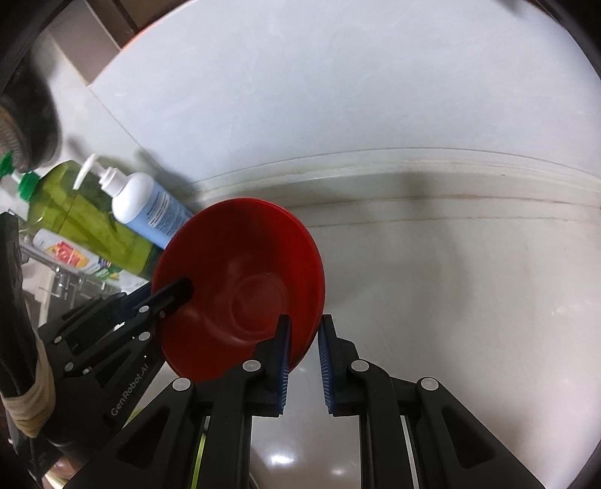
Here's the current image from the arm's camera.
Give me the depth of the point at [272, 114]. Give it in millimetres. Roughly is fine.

168 millimeters

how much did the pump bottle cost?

I can't tell its price from a photo.

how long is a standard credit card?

about 8.6 cm

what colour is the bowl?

The bowl is red.

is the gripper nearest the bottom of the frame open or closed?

open, with a gap between jaws

